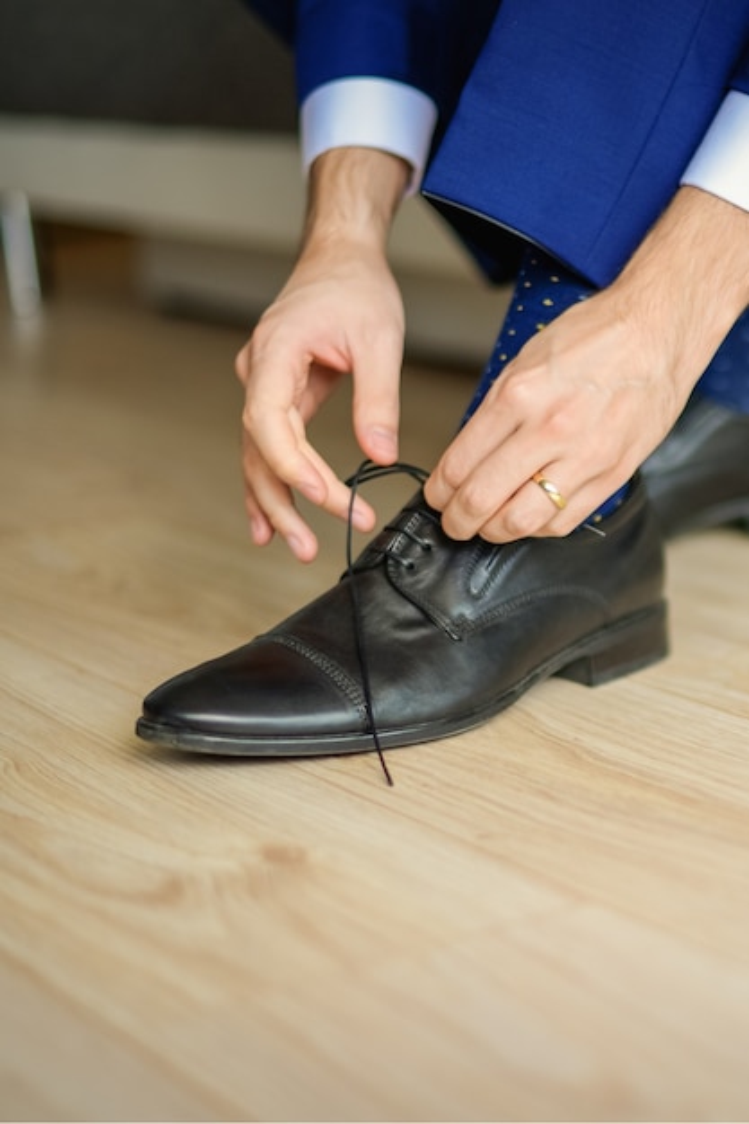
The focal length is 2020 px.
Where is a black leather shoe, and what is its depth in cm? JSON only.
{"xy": [428, 640], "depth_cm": 97.6}
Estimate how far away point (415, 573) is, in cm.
98.8
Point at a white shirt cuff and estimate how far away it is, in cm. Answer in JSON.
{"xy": [369, 121], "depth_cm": 109.8}
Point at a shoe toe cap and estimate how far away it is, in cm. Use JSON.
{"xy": [257, 697], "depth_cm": 93.7}
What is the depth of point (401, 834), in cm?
89.7
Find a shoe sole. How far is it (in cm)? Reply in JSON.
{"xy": [570, 663], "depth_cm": 105.1}
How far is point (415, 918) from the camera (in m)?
0.837
